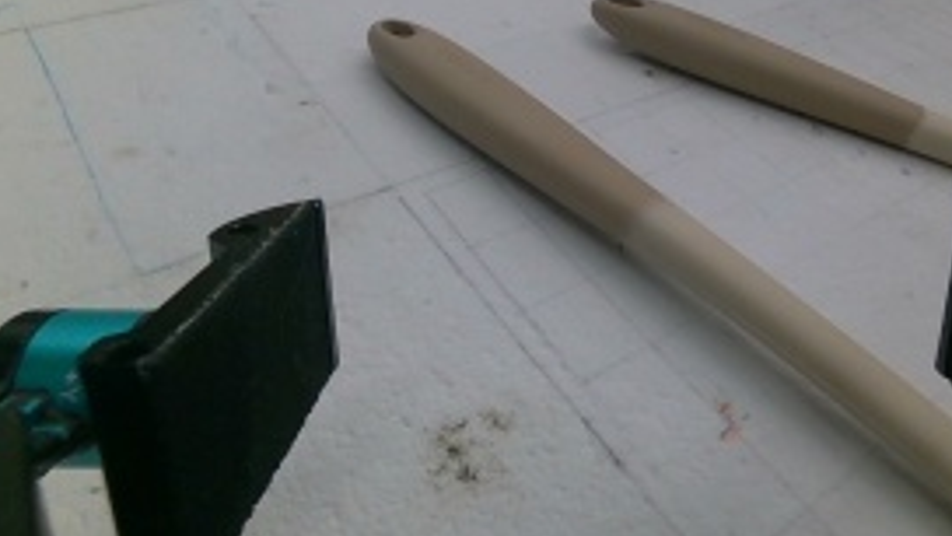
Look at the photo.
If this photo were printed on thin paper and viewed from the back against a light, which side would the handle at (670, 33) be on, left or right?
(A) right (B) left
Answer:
B
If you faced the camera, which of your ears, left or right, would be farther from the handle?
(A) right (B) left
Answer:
A
